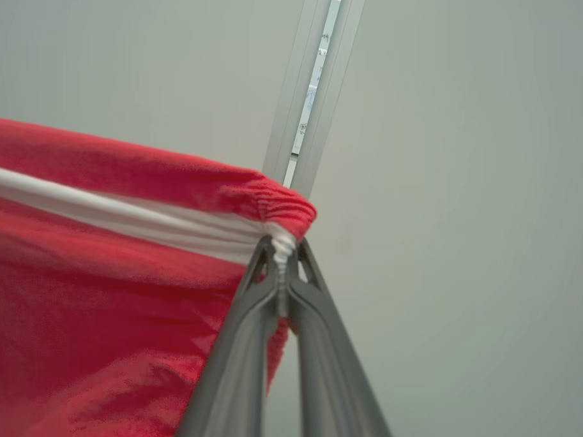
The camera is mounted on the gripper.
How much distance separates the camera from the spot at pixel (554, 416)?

About 0.52 m

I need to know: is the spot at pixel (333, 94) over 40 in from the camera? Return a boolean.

False

